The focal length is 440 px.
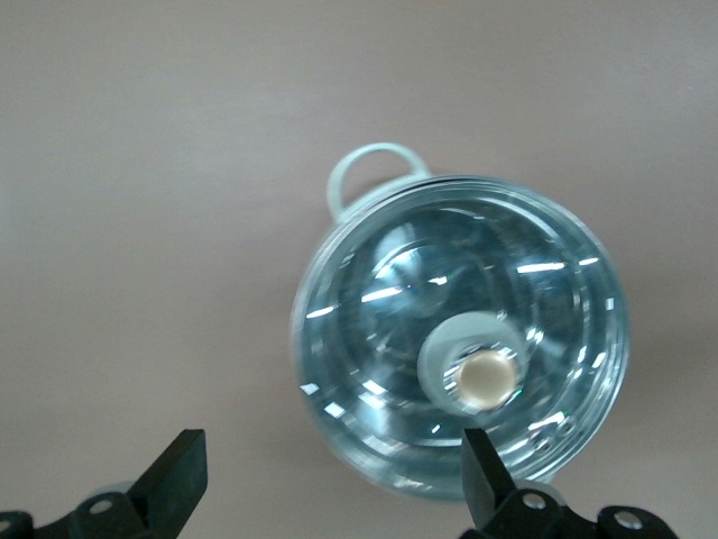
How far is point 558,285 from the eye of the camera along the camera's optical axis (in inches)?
14.18

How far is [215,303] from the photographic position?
0.441 metres

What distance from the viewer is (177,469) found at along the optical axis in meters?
0.127

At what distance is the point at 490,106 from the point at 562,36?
0.093 meters

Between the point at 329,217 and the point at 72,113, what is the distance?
0.260 m

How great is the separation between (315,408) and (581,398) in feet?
0.688

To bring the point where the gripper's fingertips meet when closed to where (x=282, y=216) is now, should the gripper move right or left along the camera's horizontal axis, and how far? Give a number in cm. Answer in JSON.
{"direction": "left", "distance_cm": 6.9}

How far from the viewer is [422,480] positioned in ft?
1.098

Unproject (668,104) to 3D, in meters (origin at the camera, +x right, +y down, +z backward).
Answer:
(0.302, -0.168, -0.426)

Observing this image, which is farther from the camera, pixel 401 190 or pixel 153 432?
pixel 153 432

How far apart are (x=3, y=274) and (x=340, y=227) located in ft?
1.187

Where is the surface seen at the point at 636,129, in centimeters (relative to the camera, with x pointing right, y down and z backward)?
(27.3, -14.4, -42.9)

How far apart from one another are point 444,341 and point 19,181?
42.7 centimetres

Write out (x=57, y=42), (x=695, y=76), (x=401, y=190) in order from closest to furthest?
(x=401, y=190)
(x=57, y=42)
(x=695, y=76)

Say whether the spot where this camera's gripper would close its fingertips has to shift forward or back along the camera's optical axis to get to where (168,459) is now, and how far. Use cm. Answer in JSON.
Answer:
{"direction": "back", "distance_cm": 3.8}

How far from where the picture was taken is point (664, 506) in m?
0.502

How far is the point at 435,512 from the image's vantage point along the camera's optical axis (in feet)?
1.611

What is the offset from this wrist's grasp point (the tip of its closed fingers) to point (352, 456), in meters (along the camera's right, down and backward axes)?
(0.003, 0.077, -0.168)

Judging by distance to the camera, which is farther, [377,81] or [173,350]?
[173,350]

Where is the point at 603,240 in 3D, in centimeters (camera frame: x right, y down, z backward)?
(24.9, -3.5, -44.7)

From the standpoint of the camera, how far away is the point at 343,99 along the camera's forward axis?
0.413 m

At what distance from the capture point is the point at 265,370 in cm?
45.5

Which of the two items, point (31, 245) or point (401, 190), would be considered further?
point (31, 245)

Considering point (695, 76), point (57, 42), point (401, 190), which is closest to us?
point (401, 190)

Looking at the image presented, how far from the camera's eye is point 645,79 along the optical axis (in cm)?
42.1

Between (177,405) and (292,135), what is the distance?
0.998 ft

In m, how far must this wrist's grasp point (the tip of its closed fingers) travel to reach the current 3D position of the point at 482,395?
0.128
